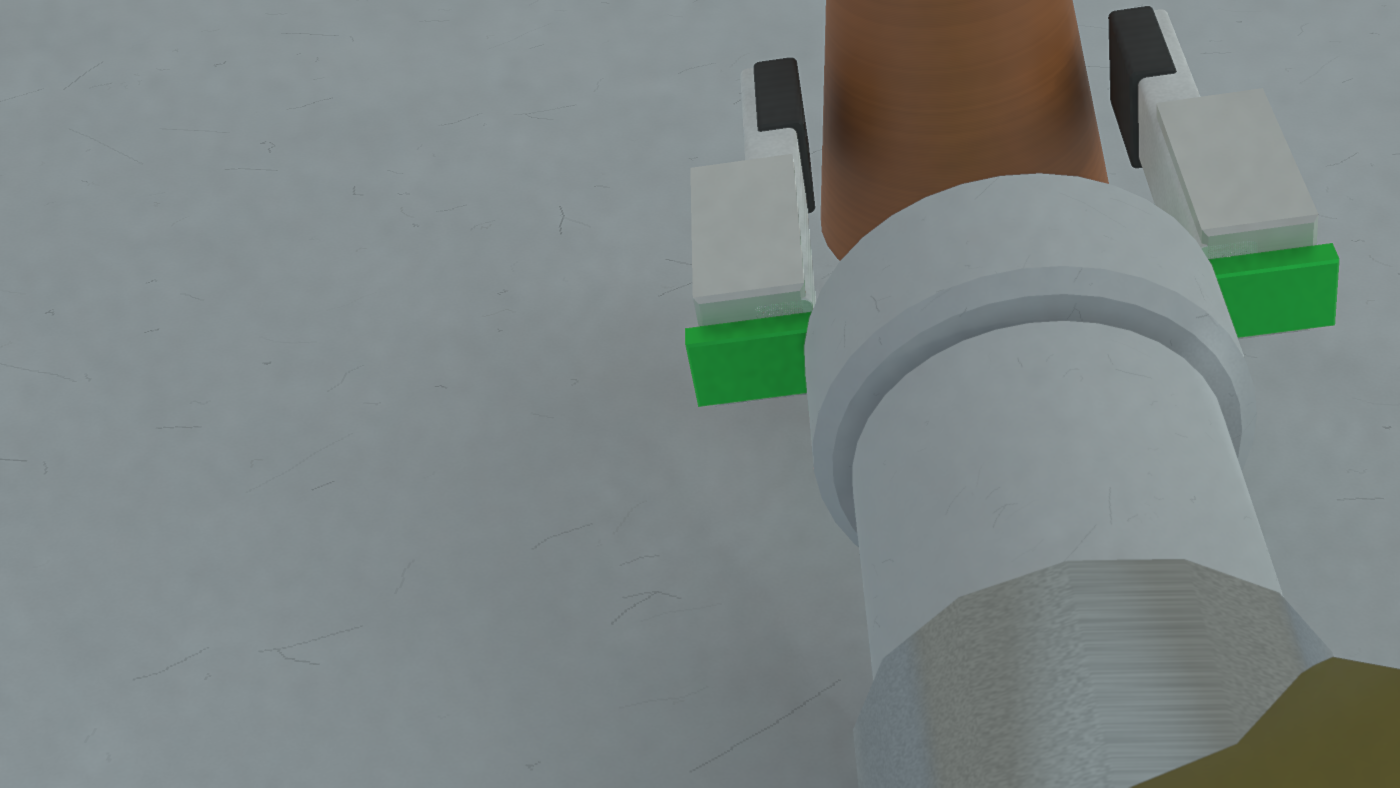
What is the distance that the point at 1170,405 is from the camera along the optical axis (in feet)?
1.019

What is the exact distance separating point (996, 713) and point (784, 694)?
134mm

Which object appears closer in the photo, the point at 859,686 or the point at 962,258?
the point at 962,258

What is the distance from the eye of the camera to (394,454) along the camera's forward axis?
0.467m

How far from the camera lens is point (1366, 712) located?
0.817 feet

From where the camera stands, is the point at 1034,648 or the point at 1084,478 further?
the point at 1084,478

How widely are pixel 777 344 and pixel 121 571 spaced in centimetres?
15.9

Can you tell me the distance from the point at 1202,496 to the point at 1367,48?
0.453 meters

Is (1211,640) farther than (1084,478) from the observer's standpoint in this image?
No

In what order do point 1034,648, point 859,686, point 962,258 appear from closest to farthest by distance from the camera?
1. point 1034,648
2. point 962,258
3. point 859,686

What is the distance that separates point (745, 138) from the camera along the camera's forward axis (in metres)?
0.417

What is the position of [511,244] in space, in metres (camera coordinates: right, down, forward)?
(-0.054, -0.043, 0.561)

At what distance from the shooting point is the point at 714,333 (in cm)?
37.2

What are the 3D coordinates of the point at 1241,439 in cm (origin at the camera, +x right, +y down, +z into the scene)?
(9.5, 0.8, 34.3)

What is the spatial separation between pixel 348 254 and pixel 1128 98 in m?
0.238

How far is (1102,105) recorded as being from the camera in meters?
0.650

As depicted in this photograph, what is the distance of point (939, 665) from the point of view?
0.275 meters

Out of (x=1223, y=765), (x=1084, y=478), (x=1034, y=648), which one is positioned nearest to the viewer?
(x=1223, y=765)

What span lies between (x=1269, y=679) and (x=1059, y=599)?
0.097 feet

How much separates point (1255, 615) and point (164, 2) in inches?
22.26

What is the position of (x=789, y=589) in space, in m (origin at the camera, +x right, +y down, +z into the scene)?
(0.019, 0.042, 0.421)

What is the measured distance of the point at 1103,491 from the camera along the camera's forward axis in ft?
0.951

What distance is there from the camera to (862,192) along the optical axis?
1.444 feet
